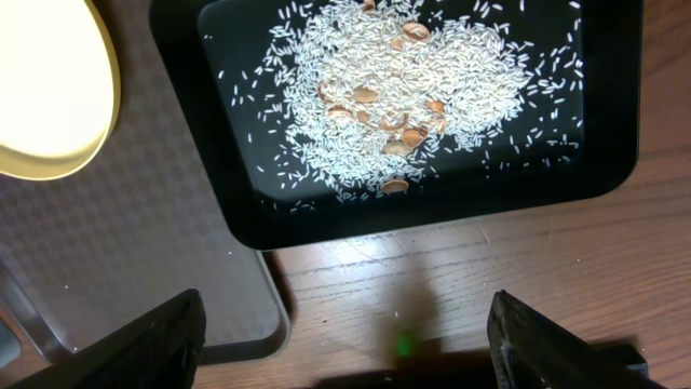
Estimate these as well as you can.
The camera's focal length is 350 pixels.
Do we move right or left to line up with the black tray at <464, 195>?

right

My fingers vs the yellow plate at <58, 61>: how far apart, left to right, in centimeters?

left: 22.4

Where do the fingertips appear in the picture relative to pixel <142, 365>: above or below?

above

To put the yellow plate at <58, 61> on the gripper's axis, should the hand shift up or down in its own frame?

up

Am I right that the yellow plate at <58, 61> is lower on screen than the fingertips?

no

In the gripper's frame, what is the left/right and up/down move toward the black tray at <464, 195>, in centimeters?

right: 9.0 / down: 3.8

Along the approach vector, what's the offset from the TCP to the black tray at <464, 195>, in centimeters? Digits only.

16.5

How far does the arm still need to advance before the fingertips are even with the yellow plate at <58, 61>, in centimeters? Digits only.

21.7

